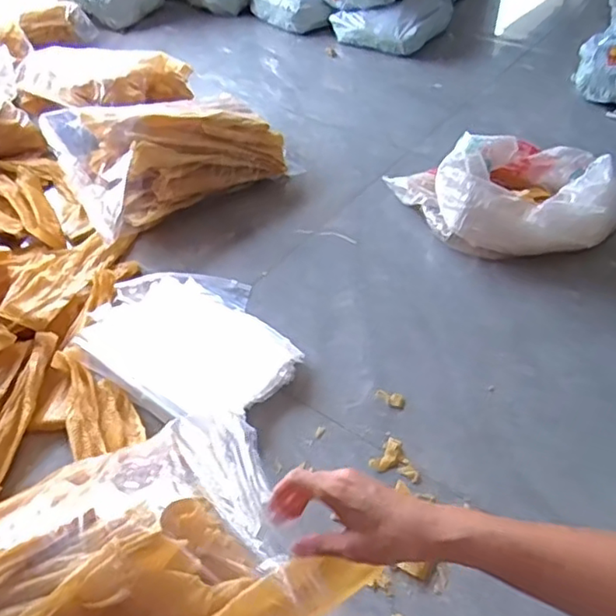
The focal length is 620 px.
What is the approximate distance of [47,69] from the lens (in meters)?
1.56

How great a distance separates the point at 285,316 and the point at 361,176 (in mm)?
487

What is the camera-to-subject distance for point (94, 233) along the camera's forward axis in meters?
1.28

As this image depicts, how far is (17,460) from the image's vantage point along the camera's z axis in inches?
35.64

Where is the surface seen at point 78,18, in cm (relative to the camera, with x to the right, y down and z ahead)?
(-75.2, -94.7, 201.3)

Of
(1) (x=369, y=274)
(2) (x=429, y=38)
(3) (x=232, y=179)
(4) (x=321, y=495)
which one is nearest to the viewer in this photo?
(4) (x=321, y=495)

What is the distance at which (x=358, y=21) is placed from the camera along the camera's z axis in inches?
77.83

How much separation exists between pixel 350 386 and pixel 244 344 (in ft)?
0.65

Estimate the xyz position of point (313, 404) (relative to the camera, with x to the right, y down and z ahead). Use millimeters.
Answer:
(9, 156, 998)

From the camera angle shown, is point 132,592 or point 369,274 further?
point 369,274

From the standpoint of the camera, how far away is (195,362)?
3.448 feet

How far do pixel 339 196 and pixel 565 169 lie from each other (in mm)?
496

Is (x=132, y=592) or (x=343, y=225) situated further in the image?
(x=343, y=225)

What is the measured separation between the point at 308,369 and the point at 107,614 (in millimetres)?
596

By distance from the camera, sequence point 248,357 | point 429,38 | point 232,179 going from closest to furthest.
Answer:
1. point 248,357
2. point 232,179
3. point 429,38

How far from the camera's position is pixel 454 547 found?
45.5cm

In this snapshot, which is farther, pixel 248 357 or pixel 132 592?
pixel 248 357

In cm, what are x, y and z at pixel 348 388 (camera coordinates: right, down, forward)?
(6.7, 13.5, 103.3)

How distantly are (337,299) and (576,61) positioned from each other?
1060 mm

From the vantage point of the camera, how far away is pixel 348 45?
200.0 centimetres

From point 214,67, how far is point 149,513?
2060 millimetres

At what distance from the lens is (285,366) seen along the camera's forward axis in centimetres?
102.8

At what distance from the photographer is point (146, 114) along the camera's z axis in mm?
1348
